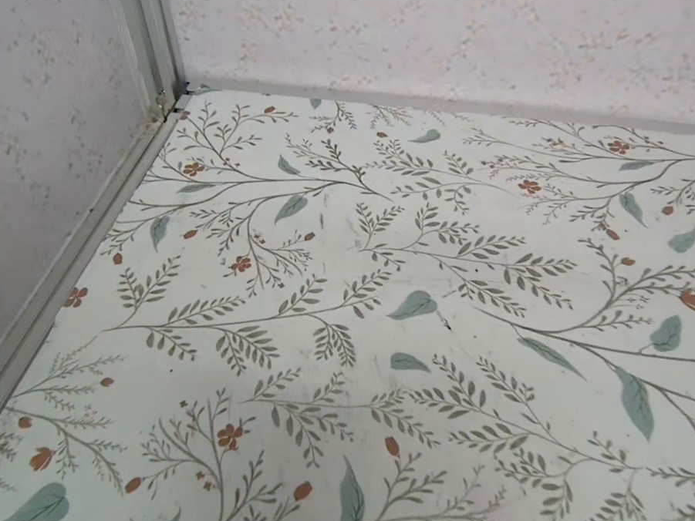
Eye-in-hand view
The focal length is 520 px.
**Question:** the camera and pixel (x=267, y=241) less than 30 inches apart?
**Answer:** Yes.

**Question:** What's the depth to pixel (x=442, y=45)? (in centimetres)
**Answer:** 47.4 centimetres.

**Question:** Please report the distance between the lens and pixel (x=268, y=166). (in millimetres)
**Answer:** 412 millimetres.

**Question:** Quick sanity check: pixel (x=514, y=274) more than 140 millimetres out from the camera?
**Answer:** Yes.

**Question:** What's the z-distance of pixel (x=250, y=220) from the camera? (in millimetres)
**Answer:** 373 millimetres.

